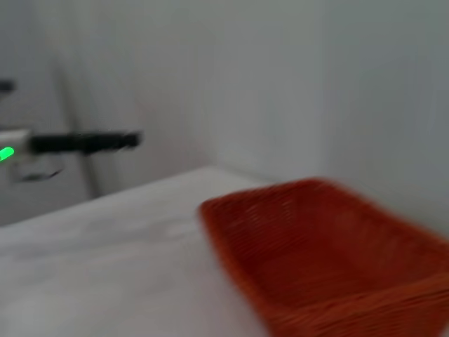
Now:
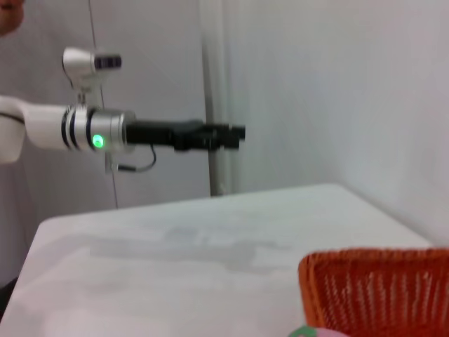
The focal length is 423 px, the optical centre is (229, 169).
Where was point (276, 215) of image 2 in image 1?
[173, 197]
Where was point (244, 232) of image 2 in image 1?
[149, 215]
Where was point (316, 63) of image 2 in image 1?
[180, 63]
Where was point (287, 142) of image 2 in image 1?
[167, 138]
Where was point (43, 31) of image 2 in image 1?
out of view
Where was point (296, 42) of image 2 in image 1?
[158, 47]
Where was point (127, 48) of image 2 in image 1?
out of view
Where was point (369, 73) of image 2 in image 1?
[225, 65]
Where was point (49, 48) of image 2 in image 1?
out of view
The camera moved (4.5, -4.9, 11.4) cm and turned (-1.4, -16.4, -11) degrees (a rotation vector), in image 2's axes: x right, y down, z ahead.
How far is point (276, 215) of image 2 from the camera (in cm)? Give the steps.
Same point in image 1: (173, 197)
Lens distortion: small
Without the rotation = (173, 197) rotated by (1.4, 16.4, 11) degrees = (291, 187)
Disparity in y = 187 − 215 = -28 px
Pixels from centre = 187 − 169 = 18 px
Depth = (focal length × move down − pixels from centre × move ahead) ÷ disparity = (423 × (-4.9) − 18 × 11.4) ÷ (-28) = (-2072.7 − 205.2) ÷ (-28) = -2277.9 ÷ (-28) = 81.4 cm
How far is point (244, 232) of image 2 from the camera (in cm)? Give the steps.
Same point in image 1: (149, 215)
Lens distortion: small
Without the rotation = (149, 215) rotated by (1.4, 16.4, 11) degrees = (264, 200)
Disparity in y = 200 − 232 = -32 px
Pixels from centre = 200 − 169 = 31 px
Depth = (focal length × move down − pixels from centre × move ahead) ÷ disparity = (423 × (-4.9) − 31 × 11.4) ÷ (-32) = (-2072.7 − 353.4) ÷ (-32) = -2426.1 ÷ (-32) = 75.8 cm
